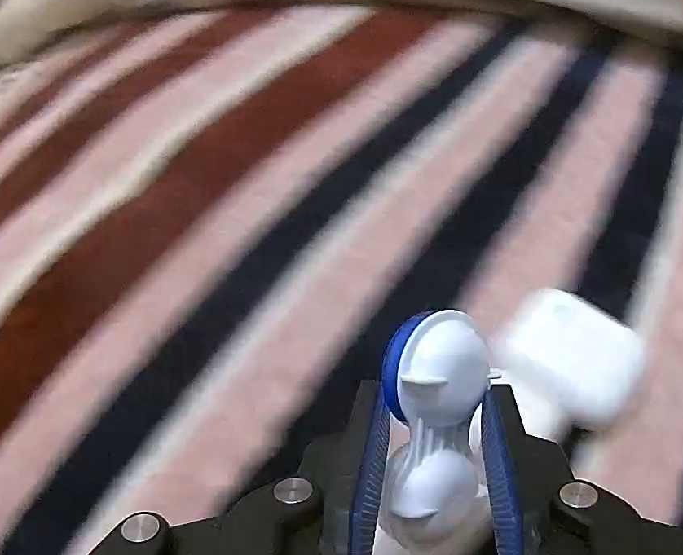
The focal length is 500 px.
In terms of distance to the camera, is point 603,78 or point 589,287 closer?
point 589,287

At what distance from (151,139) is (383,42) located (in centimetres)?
18.5

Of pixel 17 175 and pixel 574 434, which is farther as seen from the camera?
pixel 17 175

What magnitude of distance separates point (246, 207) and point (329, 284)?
0.072 m

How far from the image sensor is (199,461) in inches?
7.13

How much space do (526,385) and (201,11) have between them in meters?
0.477

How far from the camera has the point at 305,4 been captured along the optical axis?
42.2 centimetres

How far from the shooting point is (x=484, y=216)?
228mm

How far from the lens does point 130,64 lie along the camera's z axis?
1.338 feet

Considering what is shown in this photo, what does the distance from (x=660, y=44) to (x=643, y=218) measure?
0.712 ft

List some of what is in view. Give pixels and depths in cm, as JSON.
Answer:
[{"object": "white earbud-style case", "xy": [571, 359], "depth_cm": 16.1}]

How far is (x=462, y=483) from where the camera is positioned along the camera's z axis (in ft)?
0.378

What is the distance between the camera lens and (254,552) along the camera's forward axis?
0.067 meters

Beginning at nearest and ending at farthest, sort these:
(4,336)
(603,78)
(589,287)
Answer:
1. (589,287)
2. (4,336)
3. (603,78)

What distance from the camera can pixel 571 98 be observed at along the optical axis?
278 millimetres

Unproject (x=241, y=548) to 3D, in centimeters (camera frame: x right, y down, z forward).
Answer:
(-1.7, 4.1, 6.8)

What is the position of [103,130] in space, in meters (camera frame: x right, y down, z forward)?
(-0.186, -0.109, 0.342)

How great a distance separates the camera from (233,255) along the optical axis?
24.0cm
